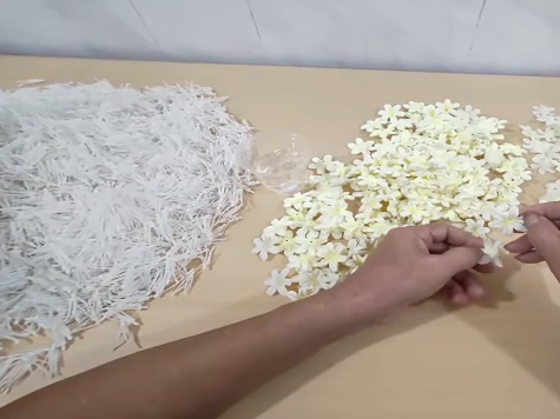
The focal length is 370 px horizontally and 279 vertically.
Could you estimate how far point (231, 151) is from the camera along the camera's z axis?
46.2cm

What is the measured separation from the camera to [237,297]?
369 millimetres

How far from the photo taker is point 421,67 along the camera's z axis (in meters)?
0.518

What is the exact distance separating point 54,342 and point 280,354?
0.684 ft

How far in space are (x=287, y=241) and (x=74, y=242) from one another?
0.580 ft

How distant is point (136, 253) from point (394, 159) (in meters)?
0.275

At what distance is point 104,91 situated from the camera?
0.535 meters

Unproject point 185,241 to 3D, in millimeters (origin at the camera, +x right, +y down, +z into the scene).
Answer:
(-83, 40, 406)

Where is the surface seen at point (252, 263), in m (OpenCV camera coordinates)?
(-0.021, 0.069, 0.385)

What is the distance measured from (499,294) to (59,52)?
76.9cm

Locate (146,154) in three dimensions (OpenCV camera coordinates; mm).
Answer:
(-126, -76, 439)

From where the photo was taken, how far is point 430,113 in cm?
44.5

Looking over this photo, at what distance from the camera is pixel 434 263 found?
10.34 inches

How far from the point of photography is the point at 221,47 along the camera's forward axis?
59.0 centimetres

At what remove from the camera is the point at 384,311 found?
0.884 feet

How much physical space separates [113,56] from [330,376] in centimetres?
66.5

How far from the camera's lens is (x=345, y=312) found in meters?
0.264

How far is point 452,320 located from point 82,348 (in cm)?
31.6
